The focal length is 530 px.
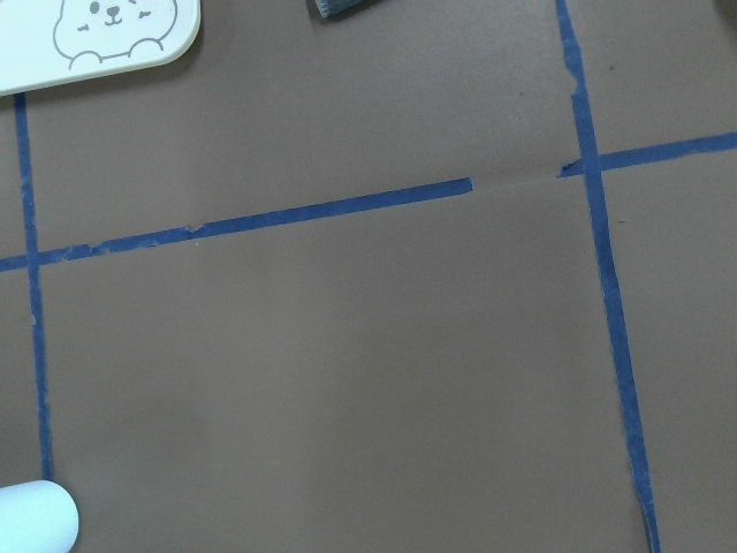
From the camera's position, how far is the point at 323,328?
351 mm

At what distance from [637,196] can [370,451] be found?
0.228m

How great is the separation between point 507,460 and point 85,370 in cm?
29.6

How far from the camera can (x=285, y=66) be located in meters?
0.369

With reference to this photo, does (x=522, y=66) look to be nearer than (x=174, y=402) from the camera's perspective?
Yes

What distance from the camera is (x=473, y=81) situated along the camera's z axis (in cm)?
34.4

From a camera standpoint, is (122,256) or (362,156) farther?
(122,256)

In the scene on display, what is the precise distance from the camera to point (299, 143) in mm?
363

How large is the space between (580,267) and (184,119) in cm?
28.7

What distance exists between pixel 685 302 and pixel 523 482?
143mm

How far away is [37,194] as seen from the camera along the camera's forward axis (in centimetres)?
39.8

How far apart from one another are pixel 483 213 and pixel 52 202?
1.027 ft

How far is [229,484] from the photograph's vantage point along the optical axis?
0.355 m

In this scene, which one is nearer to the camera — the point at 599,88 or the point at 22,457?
the point at 599,88

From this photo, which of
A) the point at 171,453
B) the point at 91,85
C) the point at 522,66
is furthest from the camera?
the point at 91,85

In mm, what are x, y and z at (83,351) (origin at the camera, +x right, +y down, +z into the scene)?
(-206, 55, 382)

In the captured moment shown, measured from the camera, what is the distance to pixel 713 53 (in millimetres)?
318

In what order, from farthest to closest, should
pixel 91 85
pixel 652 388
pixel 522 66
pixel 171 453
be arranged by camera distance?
pixel 91 85, pixel 171 453, pixel 522 66, pixel 652 388

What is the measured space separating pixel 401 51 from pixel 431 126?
0.056m

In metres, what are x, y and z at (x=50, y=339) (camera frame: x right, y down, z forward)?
(-0.233, 0.047, 0.388)

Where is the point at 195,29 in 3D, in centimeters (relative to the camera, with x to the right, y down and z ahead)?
(-12.4, -17.4, 37.7)

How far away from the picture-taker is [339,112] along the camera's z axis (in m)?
0.359

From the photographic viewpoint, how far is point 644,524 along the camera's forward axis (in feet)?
1.011
